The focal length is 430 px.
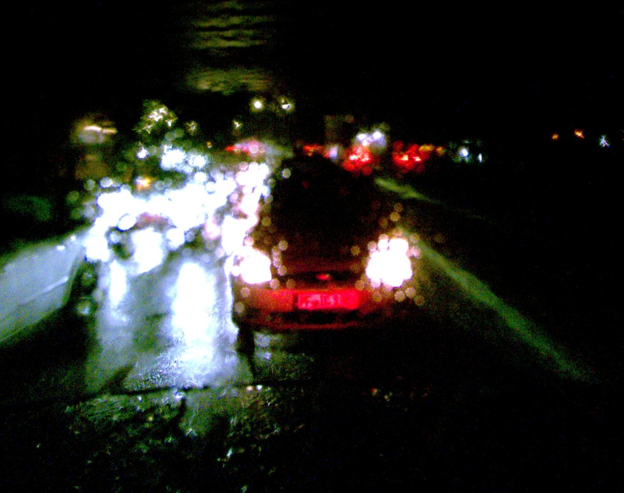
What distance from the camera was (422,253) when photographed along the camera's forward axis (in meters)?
6.86

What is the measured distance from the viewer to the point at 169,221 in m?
8.35

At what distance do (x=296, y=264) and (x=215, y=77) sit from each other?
1620 cm

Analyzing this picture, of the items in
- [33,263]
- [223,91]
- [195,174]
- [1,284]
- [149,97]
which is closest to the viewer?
[1,284]

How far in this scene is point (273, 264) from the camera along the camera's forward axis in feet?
12.4

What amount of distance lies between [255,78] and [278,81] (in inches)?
46.6

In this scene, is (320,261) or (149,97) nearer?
(320,261)

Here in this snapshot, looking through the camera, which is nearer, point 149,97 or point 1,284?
point 1,284

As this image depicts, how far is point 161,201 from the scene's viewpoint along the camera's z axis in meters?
8.29

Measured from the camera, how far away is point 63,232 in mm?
4400

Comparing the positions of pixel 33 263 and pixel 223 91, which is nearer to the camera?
pixel 33 263

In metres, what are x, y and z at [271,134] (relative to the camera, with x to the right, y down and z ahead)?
(-6.48, -17.59, 67.05)

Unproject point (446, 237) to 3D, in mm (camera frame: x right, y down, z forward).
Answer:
(2473, -173, 7960)

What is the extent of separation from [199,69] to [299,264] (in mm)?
14376

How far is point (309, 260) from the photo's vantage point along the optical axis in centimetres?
377

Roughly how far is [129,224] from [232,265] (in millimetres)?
5081

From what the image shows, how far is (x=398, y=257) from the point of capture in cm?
402

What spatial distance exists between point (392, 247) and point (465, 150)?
202ft

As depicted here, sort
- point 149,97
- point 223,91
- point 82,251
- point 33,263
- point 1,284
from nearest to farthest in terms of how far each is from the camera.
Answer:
point 1,284 → point 33,263 → point 82,251 → point 223,91 → point 149,97

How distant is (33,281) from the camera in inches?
147

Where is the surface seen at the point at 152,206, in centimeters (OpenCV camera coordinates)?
(-301, -77, 827)

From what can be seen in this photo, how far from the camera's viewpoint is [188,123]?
73.3m

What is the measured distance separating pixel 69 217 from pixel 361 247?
2980 mm
